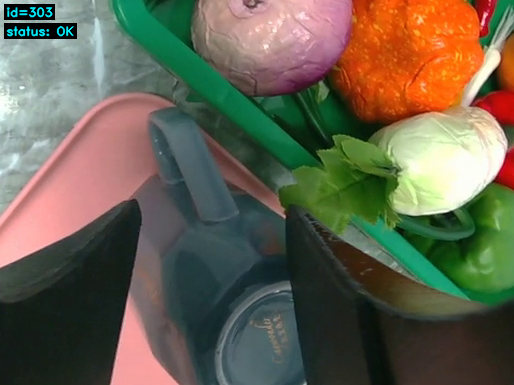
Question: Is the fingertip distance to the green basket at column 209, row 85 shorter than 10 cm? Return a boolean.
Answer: true

